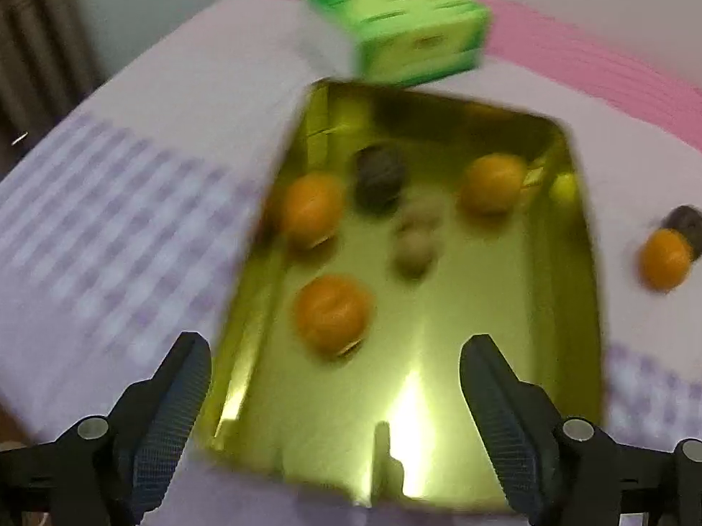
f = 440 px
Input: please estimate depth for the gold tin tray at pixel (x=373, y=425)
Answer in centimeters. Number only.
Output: 20.4
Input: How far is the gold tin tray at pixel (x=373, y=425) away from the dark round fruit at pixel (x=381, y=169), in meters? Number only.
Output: 0.151
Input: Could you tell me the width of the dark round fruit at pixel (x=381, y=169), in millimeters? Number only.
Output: 31
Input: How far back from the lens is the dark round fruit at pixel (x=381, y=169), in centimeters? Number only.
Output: 27.1
